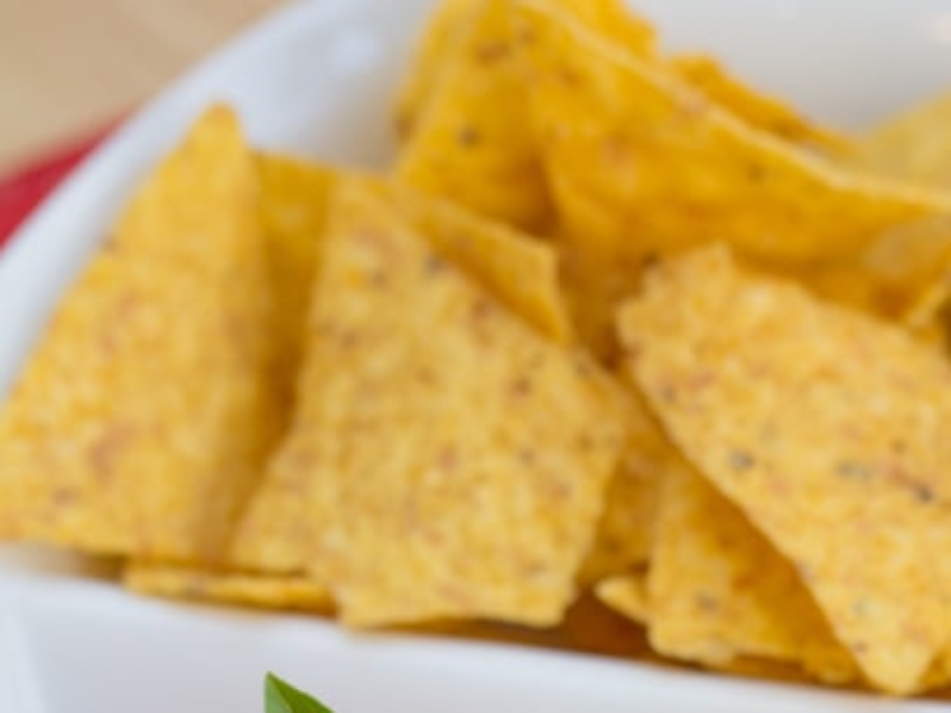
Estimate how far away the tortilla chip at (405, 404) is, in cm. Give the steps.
Edge pixels: (459, 267), (360, 628)
True span ≈ 4.3 cm
Apparent span = √((459 - 360)² + (628 - 267)²) = 374 px
Focal length ≈ 4100 px
Depth = focal length · true span / apparent span = 4100 · 4.3 / 374 = 47.1 cm
